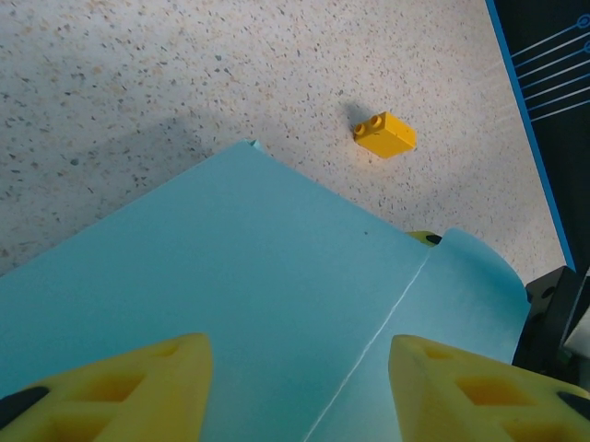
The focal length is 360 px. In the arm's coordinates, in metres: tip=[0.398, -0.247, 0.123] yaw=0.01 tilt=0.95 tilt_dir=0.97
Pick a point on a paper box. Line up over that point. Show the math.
Paper box: pixel (240, 276)
Where the gripper would land: (254, 346)
Error right in the picture ≈ 0.001 m
Error up in the picture ≈ 0.023 m
Picture right, in the arm's axes = (cos(yaw), sin(yaw)) = (cos(0.01), sin(0.01)) = (1.000, 0.010)
Picture up, in the arm's axes = (-sin(yaw), cos(yaw)) = (-0.010, 1.000)
Move = error right × picture right + error up × picture up = 0.001 × (1.000, 0.010) + 0.023 × (-0.010, 1.000) = (0.001, 0.023) m
New position = tip + move = (0.398, -0.247) + (0.001, 0.023) = (0.399, -0.224) m
Distance to move = √(0.001² + 0.023²) = 0.023 m
Already lined up (within 0.02 m)? 0.023 ≥ 0.02, so no
